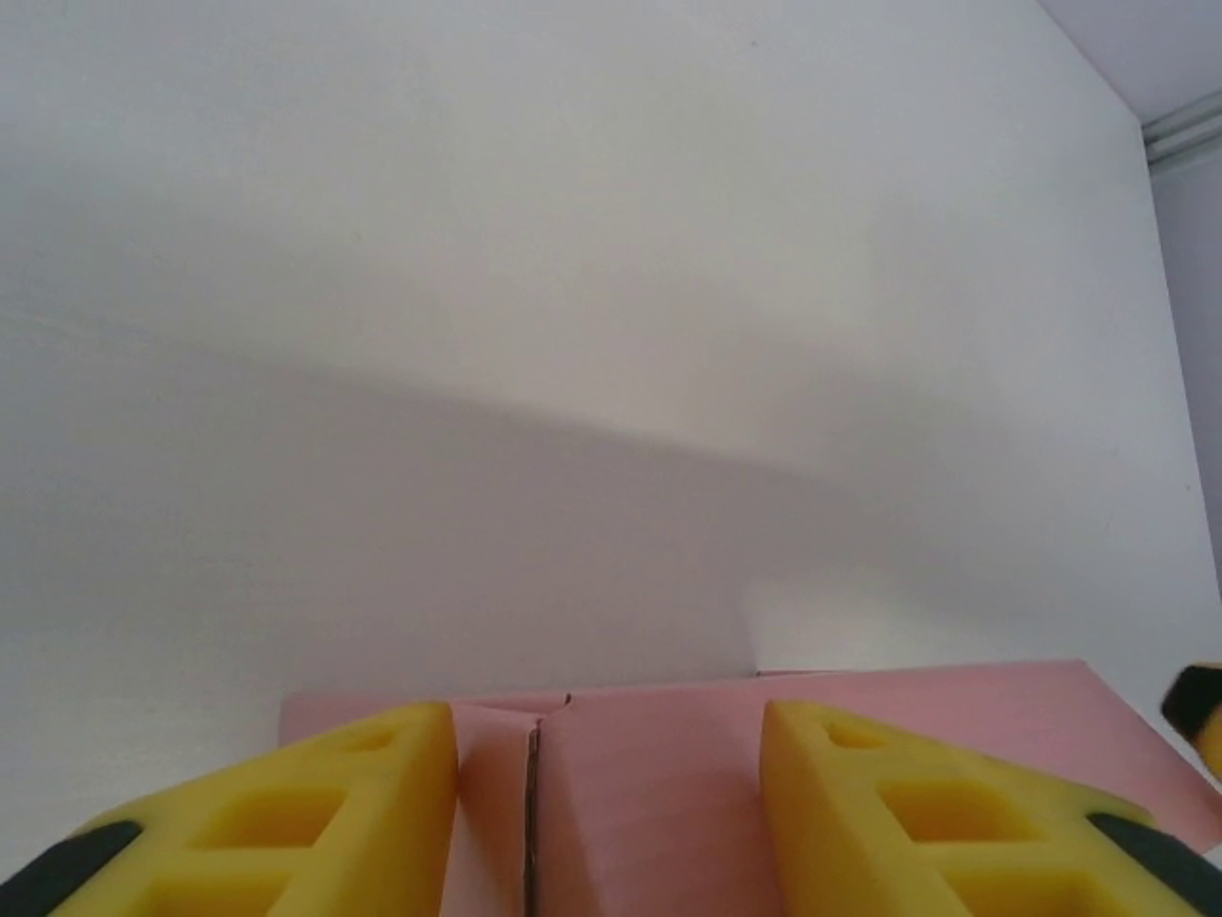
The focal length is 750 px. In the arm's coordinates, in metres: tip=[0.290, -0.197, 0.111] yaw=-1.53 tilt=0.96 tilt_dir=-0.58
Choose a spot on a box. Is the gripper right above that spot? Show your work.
Box: pixel (659, 774)
Going straight down, the gripper lands at: (619, 736)
Offset right in the image: about -0.002 m
Offset up in the image: about -0.003 m
Image right, in the arm's axes = (cos(yaw), sin(yaw)) = (cos(-1.53), sin(-1.53)) = (0.041, -0.999)
Image up, in the arm's axes = (-sin(yaw), cos(yaw)) = (0.999, 0.041)
Move = offset right * image right + offset up * image up = -0.002 * (0.041, -0.999) + (-0.003) * (0.999, 0.041) = (-0.003, 0.002) m
New position = tip + move = (0.290, -0.197) + (-0.003, 0.002) = (0.287, -0.195) m
Distance to move = sqrt((-0.003)^2 + 0.002^2) = 0.004 m
Lined up (within 0.02 m)? 0.004 < 0.02, so yes
